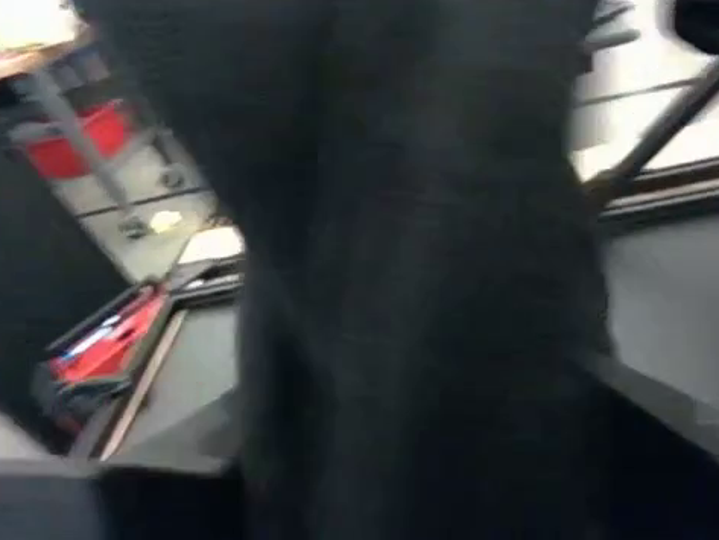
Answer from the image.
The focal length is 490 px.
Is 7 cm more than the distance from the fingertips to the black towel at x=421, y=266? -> Yep
